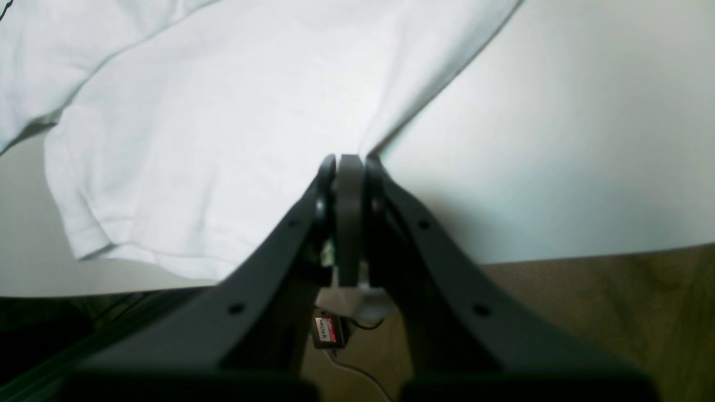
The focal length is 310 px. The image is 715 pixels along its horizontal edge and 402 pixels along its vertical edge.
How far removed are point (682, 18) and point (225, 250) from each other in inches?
8.11

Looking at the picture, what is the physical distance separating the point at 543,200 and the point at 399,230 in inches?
2.61

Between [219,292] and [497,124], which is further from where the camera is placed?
[497,124]

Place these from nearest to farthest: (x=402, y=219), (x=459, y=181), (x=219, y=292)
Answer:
1. (x=219, y=292)
2. (x=402, y=219)
3. (x=459, y=181)

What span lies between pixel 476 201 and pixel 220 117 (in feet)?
0.437

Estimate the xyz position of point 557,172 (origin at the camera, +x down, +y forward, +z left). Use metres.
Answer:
(-0.011, 0.112, -0.073)

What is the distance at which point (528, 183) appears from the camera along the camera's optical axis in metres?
0.116

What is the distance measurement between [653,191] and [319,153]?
0.129 metres

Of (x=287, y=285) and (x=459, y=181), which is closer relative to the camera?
(x=287, y=285)

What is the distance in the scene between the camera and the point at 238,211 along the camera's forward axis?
0.544 ft

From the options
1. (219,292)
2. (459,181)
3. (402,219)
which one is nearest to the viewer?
(219,292)

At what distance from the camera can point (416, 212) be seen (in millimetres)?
89

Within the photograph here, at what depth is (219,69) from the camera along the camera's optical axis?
15.6cm

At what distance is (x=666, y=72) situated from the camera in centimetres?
9.5

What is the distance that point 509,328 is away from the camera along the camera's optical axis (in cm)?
5.4

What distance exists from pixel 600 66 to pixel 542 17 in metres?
0.026

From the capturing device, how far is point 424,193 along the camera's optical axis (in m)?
0.127

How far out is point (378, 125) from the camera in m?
0.131

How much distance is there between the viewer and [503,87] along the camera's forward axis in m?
0.112

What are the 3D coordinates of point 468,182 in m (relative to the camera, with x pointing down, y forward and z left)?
(-0.007, 0.122, -0.044)

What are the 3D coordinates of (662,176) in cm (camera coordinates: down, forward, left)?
(-0.8, 10.1, -10.1)

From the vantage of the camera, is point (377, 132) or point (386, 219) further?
point (377, 132)

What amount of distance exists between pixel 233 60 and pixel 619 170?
0.171m
